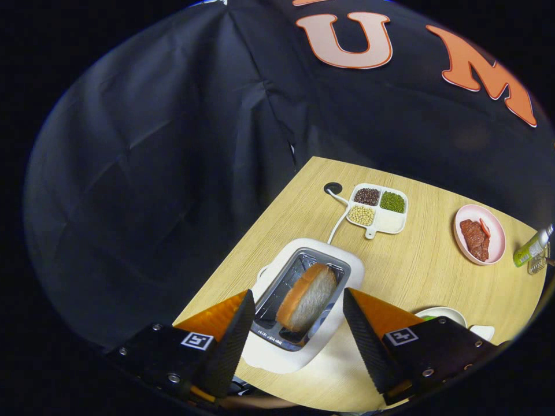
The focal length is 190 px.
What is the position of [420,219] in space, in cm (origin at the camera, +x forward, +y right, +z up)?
(39.4, 37.2, -3.2)

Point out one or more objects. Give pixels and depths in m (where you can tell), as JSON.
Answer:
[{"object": "white cord", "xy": [336, 222]}, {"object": "white four-part dish", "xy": [393, 224], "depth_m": 0.399}, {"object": "wooden table", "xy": [419, 271], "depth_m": 0.307}, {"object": "green bottle", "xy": [532, 247]}, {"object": "pink plate", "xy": [494, 228]}, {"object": "white toaster", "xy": [352, 268], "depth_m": 0.211}]

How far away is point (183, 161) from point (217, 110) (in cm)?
27.0

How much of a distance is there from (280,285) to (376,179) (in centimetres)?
48.9

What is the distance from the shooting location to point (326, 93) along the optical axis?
0.585 m

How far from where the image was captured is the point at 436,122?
1.196ft

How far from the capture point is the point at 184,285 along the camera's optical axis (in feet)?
2.690

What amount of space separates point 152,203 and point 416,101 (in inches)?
38.72

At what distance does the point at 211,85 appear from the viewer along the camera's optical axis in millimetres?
571

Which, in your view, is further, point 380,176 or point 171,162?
point 171,162

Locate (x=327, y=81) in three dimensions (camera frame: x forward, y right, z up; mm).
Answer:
(530, 165, 537)

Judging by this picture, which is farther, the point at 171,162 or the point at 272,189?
the point at 272,189

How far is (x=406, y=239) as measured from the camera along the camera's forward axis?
37.2cm

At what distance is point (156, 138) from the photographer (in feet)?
1.737

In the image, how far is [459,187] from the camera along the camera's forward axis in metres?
0.438

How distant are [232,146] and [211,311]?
796 mm

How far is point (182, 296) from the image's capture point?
81.5cm

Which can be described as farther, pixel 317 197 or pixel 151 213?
pixel 151 213
